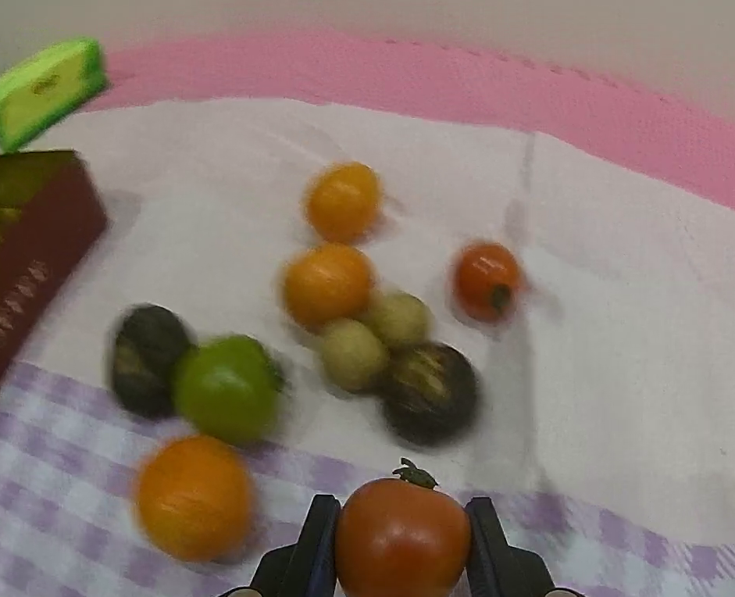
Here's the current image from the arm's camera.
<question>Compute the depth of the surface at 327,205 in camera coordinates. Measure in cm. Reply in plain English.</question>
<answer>The distance between the lens and the surface at 327,205 is 21.6 cm.</answer>
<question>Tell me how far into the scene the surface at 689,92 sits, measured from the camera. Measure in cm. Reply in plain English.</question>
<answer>Seen from the camera, the surface at 689,92 lies at a depth of 35.1 cm.</answer>
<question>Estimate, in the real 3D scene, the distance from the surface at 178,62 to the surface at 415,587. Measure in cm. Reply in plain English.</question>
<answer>Between the surface at 178,62 and the surface at 415,587, the distance is 50.6 cm.</answer>
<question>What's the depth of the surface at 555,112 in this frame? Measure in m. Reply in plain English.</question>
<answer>From where the picture was taken, the surface at 555,112 is about 0.326 m away.</answer>
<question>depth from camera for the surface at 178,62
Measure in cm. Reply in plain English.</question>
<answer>The z-distance from the camera to the surface at 178,62 is 43.0 cm.</answer>
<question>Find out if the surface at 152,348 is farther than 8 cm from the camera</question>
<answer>yes</answer>
